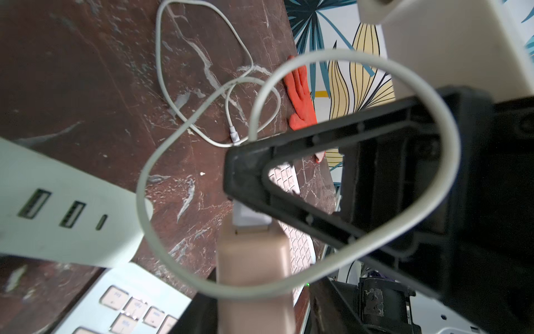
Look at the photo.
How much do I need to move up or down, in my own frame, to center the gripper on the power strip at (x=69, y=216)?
0.024 meters up
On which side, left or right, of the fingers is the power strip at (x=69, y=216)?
left
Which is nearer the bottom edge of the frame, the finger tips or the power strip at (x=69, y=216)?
the finger tips
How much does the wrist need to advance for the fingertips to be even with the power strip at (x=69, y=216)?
0.011 meters
